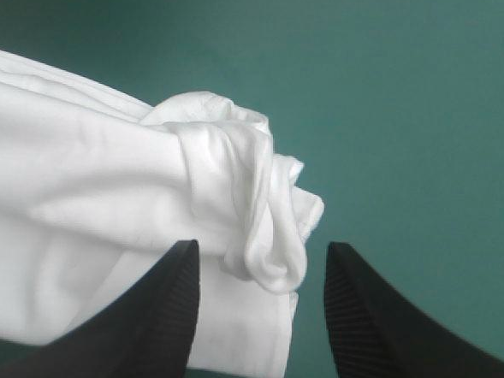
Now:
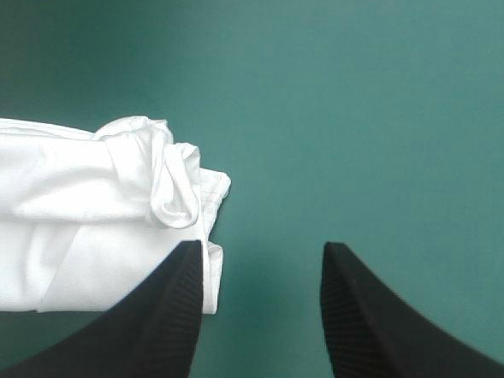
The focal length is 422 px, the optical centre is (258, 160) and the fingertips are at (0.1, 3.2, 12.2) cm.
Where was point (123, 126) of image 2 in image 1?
[196, 107]
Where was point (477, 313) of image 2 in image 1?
out of view
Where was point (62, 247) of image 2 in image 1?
[93, 274]
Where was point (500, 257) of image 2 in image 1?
out of view
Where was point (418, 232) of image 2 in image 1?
out of view
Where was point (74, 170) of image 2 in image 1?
[128, 173]
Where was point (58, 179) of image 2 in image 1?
[103, 178]
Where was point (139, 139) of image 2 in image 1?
[229, 142]
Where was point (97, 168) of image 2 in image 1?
[164, 174]
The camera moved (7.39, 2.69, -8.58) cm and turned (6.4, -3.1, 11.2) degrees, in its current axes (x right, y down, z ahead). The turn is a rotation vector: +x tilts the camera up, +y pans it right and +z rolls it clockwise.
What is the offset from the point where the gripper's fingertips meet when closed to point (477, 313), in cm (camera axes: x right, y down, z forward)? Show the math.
In image 1: out of view, so can't triangulate
Estimated depth ≈ 30.2 cm
Right of the camera ≈ 15.5 cm
Down from the camera ≈ 10.8 cm
From the fingertips = (right, down, depth) - fingertips = (15.5, 10.8, 30.2) - (0.1, 3.2, 12.2) = (15.4, 7.6, 18.0) cm
Between the fingers? no
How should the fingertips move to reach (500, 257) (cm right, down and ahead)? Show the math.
In image 1: out of view, so can't triangulate
Estimated depth ≈ 31.3 cm
Right of the camera ≈ 17.7 cm
Down from the camera ≈ 7.1 cm
From the fingertips = (right, down, depth) - fingertips = (17.7, 7.1, 31.3) - (0.1, 3.2, 12.2) = (17.6, 3.9, 19.1) cm
Between the fingers? no
